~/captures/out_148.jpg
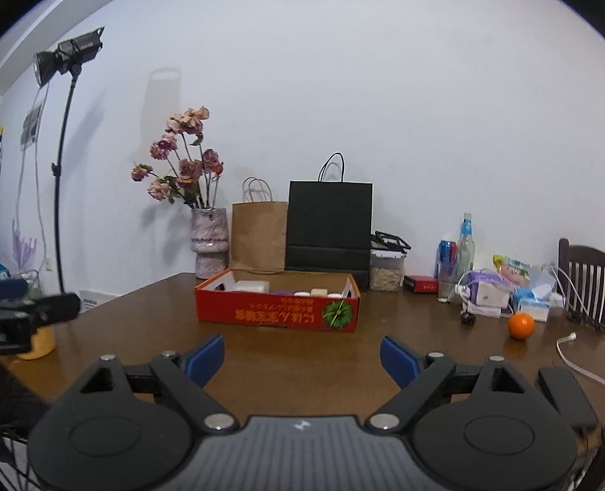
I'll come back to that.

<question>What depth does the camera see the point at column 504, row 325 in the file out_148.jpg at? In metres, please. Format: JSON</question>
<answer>{"value_m": 0.551}</answer>
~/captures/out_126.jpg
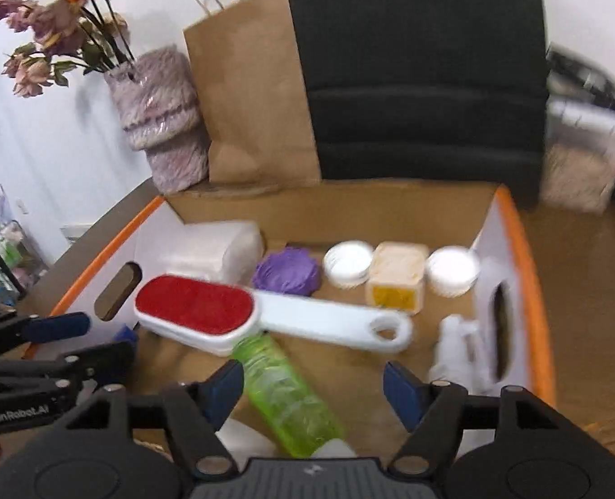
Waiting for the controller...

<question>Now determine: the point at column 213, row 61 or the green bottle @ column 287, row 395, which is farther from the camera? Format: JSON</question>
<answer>{"value": "point at column 213, row 61"}</answer>
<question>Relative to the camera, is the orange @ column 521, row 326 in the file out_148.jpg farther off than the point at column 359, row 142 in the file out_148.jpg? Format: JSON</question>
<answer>{"value": false}</answer>
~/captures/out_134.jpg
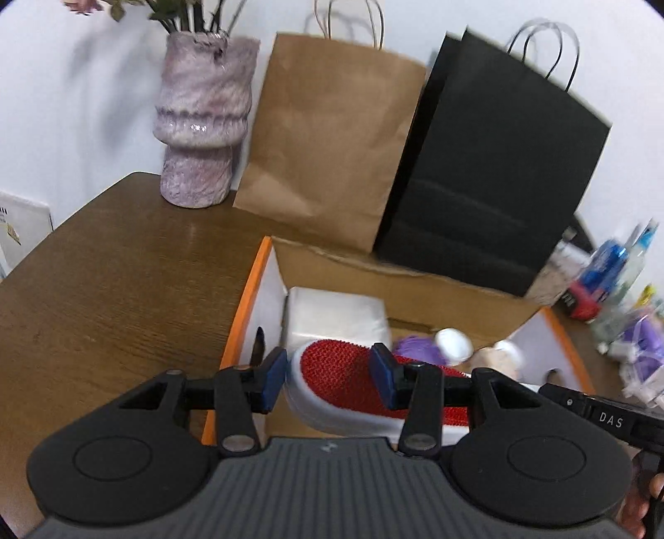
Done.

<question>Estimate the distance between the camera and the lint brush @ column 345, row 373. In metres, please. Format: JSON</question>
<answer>{"value_m": 0.144}</answer>
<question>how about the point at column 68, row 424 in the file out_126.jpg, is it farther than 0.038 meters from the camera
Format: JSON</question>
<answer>{"value": true}</answer>
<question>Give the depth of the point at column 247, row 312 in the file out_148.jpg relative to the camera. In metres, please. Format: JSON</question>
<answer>{"value_m": 0.546}</answer>
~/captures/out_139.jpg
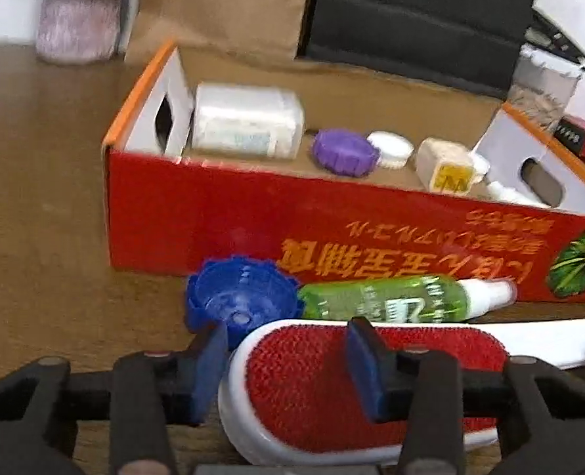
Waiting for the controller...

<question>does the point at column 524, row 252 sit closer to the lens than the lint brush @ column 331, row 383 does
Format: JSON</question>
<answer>{"value": false}</answer>
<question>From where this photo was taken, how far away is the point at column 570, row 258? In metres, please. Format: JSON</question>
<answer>{"value_m": 0.276}</answer>
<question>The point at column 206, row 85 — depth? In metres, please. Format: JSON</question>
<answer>{"value_m": 0.400}</answer>
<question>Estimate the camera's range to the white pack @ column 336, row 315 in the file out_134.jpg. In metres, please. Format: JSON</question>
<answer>{"value_m": 0.260}</answer>
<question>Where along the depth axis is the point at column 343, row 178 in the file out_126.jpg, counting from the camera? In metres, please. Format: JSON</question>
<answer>{"value_m": 0.398}</answer>
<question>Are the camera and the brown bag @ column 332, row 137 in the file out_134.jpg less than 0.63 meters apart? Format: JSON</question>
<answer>{"value": true}</answer>
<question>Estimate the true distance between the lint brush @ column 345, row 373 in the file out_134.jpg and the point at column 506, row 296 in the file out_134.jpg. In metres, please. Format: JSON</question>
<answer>{"value_m": 0.253}</answer>
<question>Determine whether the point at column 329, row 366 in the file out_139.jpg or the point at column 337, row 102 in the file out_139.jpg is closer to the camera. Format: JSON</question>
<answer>{"value": "point at column 329, row 366 in the file out_139.jpg"}</answer>
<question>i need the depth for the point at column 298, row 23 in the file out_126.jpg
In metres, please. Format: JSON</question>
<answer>{"value_m": 0.301}</answer>
